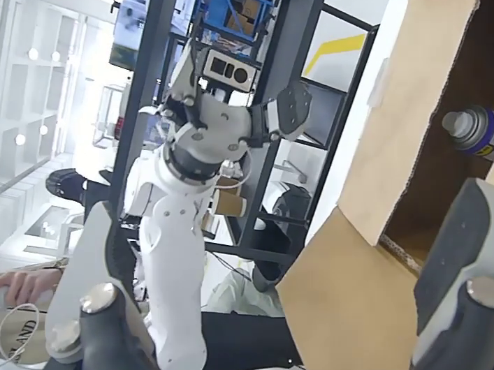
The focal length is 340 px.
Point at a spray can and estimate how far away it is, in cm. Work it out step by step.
Location: (478, 130)
Edge pixels: (462, 152), (483, 108)
Size in the image = sqrt((483 - 462)^2 + (152 - 108)^2) = 49 px
Real size: about 4.3 cm
Distance = focal length * real size / size in the image = 340 * 4.3 / 49 = 29.8 cm
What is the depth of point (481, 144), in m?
0.293
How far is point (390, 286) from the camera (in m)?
0.263
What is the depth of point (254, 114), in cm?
34.8
